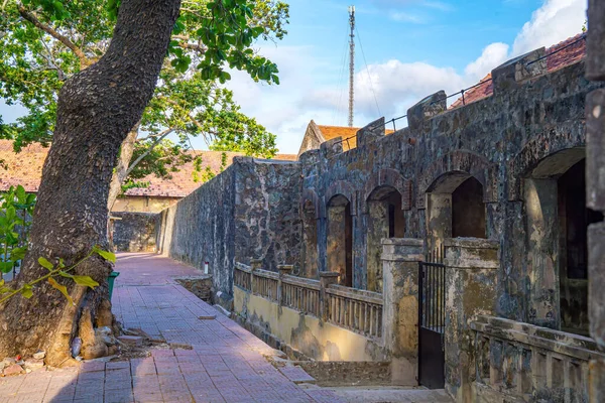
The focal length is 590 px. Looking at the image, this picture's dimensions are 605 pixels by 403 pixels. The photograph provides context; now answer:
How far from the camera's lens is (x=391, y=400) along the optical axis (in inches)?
205

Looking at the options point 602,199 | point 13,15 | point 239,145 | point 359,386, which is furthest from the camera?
point 239,145

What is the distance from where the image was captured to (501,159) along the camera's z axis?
26.6 ft

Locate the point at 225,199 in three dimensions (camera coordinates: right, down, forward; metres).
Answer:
(-2.15, -0.04, 16.50)

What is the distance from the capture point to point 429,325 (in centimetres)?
681

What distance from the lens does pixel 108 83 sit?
6.62m

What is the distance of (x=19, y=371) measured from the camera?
5934 millimetres

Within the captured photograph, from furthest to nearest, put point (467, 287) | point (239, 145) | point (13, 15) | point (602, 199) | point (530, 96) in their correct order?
point (239, 145), point (13, 15), point (530, 96), point (467, 287), point (602, 199)

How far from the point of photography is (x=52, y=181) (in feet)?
21.8

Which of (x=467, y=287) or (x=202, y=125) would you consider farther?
(x=202, y=125)

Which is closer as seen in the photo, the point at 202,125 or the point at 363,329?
the point at 363,329

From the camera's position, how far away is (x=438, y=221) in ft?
32.6

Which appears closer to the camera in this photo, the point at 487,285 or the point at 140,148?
the point at 487,285

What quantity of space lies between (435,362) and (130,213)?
3316cm

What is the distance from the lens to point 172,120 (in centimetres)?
2062

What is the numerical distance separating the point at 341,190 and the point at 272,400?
27.9 ft

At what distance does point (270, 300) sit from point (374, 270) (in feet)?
7.59

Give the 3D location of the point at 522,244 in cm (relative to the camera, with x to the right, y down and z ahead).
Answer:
(290, 56, 779)

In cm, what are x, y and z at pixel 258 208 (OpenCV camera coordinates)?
(-115, 17, 1554)

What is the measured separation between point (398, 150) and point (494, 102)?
2864 mm

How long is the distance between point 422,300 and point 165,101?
15.2m

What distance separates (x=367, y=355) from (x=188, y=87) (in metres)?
14.8

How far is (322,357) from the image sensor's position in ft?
29.0
